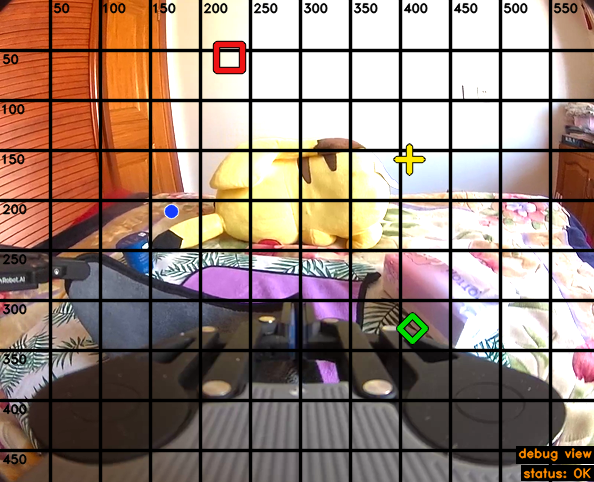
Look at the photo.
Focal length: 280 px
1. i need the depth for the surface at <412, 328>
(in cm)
28.9
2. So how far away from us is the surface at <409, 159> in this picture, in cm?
135.5
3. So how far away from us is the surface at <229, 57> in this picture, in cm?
138.6
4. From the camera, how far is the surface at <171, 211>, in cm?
78.5
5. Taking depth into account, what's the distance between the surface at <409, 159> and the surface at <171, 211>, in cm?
119.8
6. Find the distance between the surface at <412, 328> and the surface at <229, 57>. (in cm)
176.2
